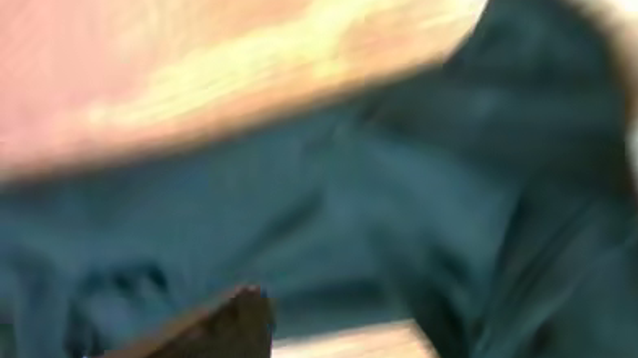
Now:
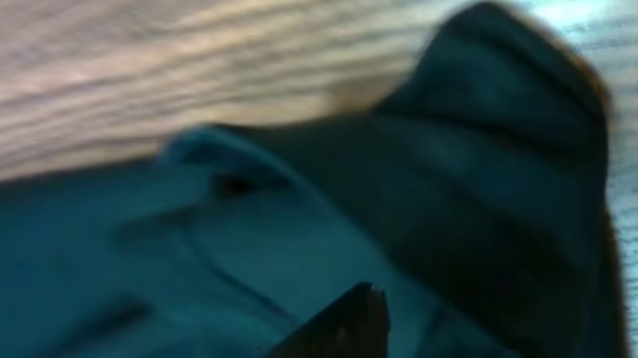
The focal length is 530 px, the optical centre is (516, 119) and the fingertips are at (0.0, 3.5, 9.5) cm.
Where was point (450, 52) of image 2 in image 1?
[497, 12]
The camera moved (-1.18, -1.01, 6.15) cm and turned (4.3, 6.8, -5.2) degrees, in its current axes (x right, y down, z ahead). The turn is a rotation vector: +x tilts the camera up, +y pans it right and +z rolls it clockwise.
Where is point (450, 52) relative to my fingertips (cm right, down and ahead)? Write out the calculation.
In image 1: (497, 12)
Lens distortion: small, but there's too little parallax to triangulate reliably
Depth by eye ≈ 14.0 cm
Right of the camera = (x − centre x) × depth ÷ focal length = (450 − 516) × 14.0 ÷ 530 = -1.7 cm
Down from the camera = (y − centre y) × depth ÷ focal length = (52 − 119) × 14.0 ÷ 530 = -1.8 cm
Offset = (right, down, depth) − fingertips = (-1.7, -1.8, 14.0) − (0.0, 3.5, 9.5) = (-1.7, -5.3, 4.5) cm
Is that point where the fingertips would close? no
